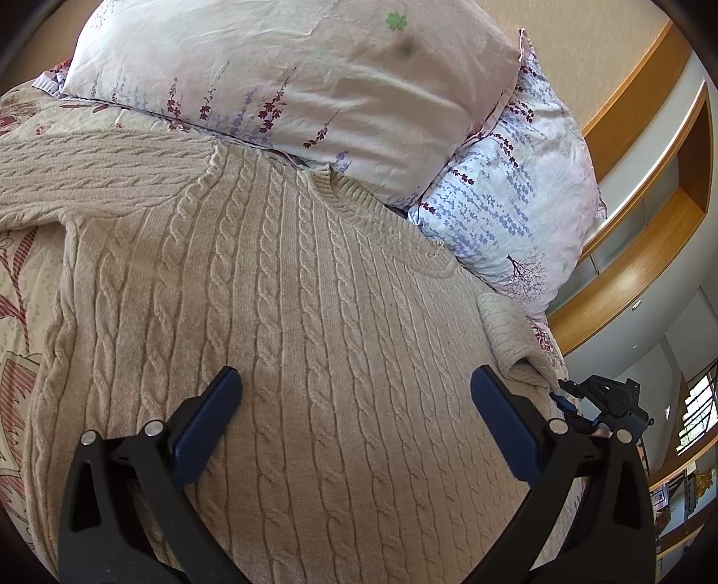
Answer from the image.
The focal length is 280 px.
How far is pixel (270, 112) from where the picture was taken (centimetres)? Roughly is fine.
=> 21 centimetres.
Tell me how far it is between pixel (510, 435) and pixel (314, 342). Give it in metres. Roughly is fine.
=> 0.11 metres.
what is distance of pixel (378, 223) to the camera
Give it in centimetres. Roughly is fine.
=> 30 centimetres.
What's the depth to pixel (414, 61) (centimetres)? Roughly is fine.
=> 20 centimetres.
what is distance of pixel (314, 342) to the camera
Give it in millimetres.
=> 146 millimetres.
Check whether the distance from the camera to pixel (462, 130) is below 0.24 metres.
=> Nope.
